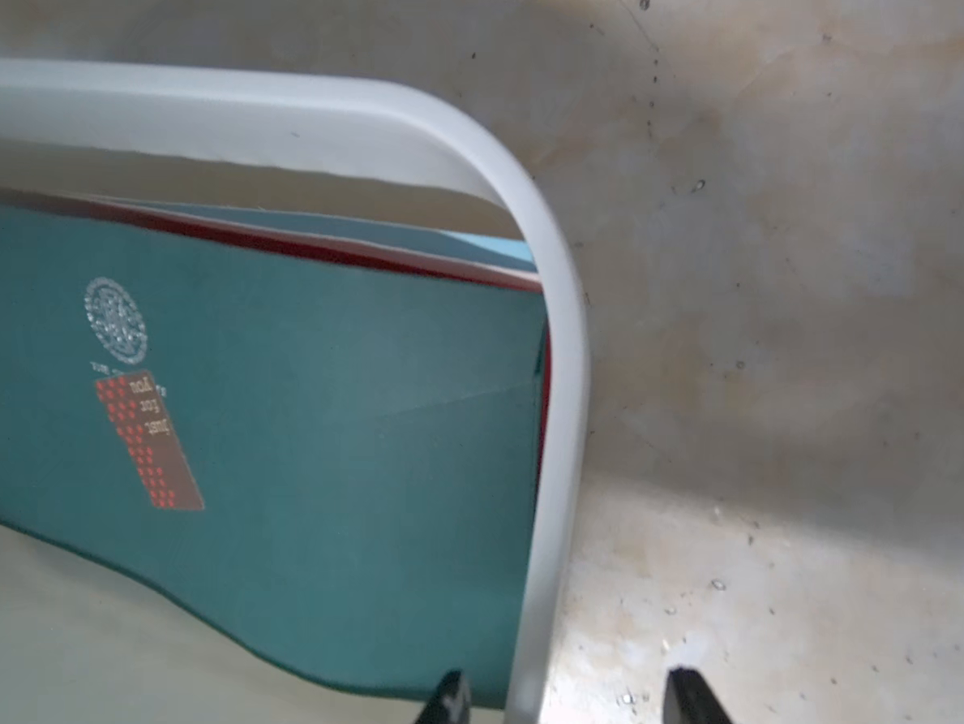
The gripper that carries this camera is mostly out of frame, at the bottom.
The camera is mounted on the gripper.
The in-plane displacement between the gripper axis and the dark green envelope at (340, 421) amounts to 0.05 m to the left and 0.02 m up.
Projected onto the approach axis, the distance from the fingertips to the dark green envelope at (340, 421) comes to 0.05 m.
